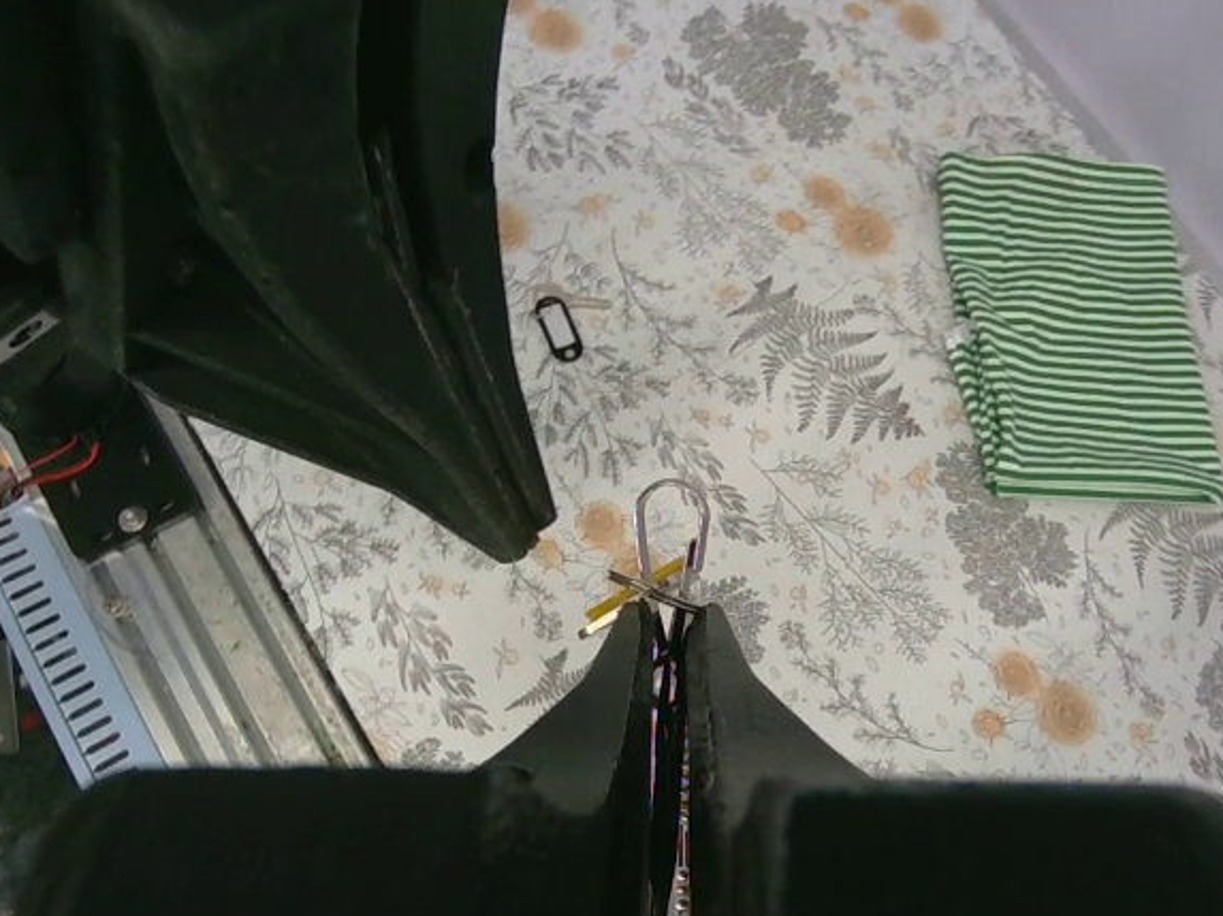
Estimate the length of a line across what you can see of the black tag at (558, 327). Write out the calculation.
Real size ≈ 4.7 cm
Endpoints: (545, 298), (573, 360)
Apparent size = √((573 − 545)² + (360 − 298)²) = 68 px
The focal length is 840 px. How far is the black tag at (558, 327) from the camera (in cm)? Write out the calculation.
Distance from the camera = focal length × real size ÷ apparent size = 840 × 4.7 ÷ 68 = 58.1 cm
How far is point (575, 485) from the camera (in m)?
0.529
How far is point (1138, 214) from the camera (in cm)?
64.3
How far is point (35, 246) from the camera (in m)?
0.099
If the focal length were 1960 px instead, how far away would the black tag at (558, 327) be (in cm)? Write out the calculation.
Distance from the camera = focal length × real size ÷ apparent size = 1960 × 4.7 ÷ 68 = 135.5 cm
